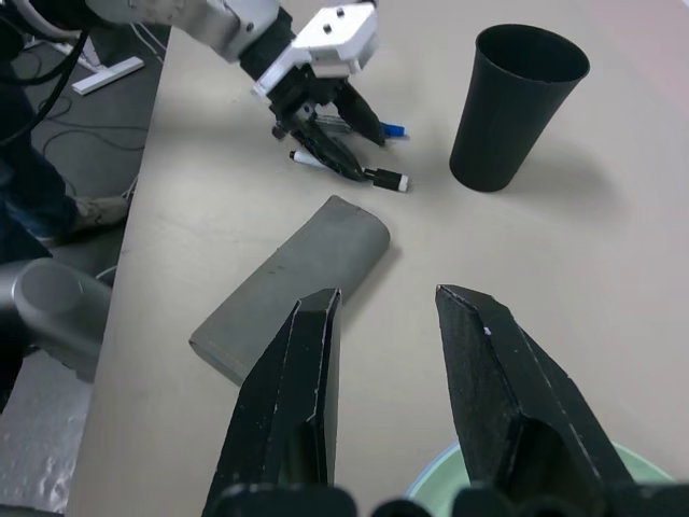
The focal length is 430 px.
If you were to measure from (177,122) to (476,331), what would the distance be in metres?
0.400

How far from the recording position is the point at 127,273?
0.998 feet

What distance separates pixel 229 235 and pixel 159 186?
82 millimetres

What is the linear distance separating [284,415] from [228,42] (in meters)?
0.316

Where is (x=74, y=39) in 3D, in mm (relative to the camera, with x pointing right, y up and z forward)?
(-200, 166, 322)

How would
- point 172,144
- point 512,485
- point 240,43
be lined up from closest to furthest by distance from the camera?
1. point 512,485
2. point 240,43
3. point 172,144

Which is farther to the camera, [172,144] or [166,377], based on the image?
[172,144]

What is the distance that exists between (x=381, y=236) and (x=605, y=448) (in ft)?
0.829

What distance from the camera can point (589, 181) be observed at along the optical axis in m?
0.384

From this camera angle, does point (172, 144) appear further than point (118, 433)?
Yes

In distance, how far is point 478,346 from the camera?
7.5cm

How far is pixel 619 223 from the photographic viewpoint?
35.7cm

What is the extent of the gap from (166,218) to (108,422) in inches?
6.16

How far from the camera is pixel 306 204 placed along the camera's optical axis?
352 millimetres

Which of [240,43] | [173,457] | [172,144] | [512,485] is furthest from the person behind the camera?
[172,144]

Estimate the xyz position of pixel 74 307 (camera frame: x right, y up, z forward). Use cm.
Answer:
(-25.3, -4.8, 40.9)

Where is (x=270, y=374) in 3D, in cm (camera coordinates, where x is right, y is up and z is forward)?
(-1.1, -1.9, 6.9)

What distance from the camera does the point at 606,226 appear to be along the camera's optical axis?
0.355 m

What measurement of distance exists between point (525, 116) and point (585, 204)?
0.122m

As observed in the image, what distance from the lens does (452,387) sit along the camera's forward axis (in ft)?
0.295

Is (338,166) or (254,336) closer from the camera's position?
(254,336)

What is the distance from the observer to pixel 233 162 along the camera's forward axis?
14.82 inches

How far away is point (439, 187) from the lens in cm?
37.0
